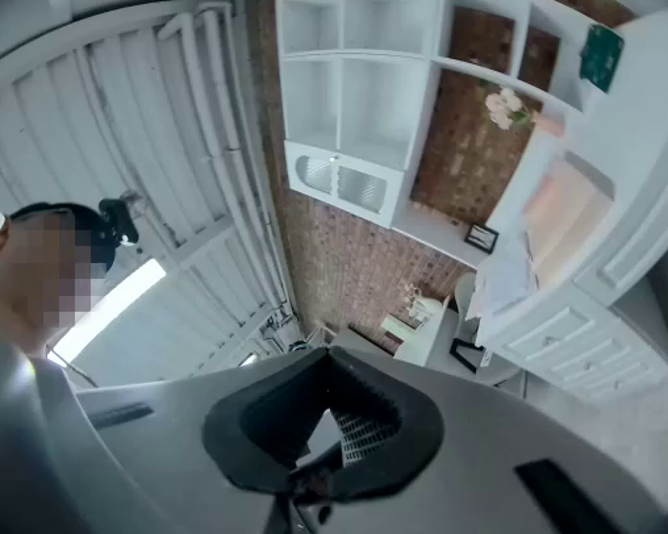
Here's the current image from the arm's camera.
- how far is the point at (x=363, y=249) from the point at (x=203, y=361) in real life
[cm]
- approximately 314.3 centimeters
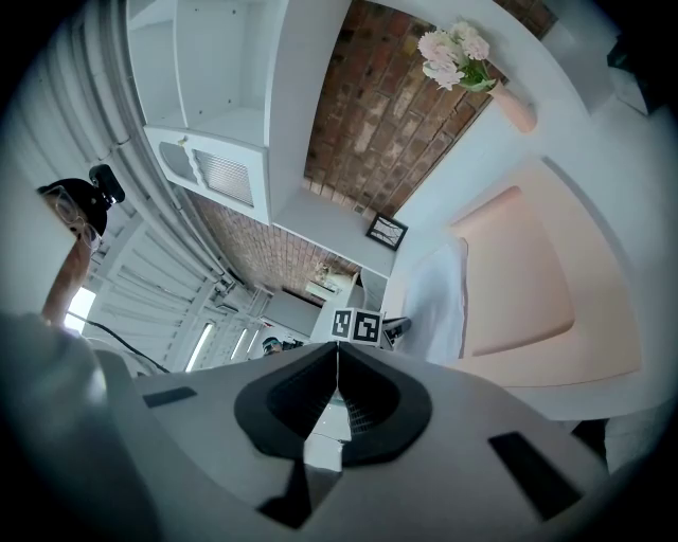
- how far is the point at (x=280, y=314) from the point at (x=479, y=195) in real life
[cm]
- approximately 266.1 centimeters
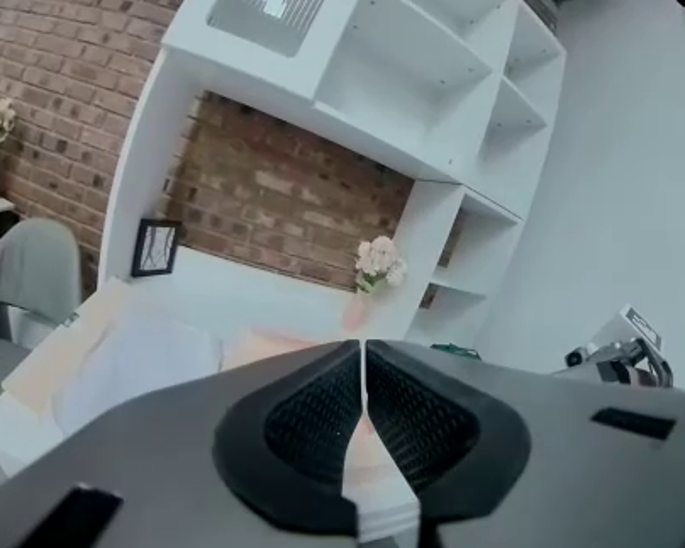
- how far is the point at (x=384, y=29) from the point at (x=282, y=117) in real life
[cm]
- approximately 36.6 centimeters
